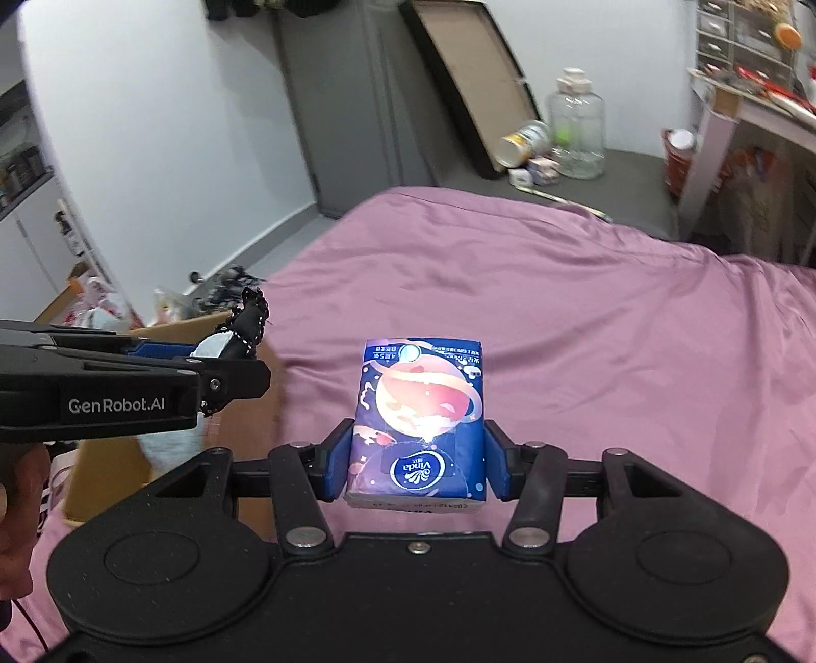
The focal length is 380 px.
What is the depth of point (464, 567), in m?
0.051
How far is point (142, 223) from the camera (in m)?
1.018
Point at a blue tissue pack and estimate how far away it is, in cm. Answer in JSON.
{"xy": [421, 413], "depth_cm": 13.4}
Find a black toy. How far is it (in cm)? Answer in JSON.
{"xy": [245, 332], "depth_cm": 18.0}
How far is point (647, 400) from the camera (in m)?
0.283
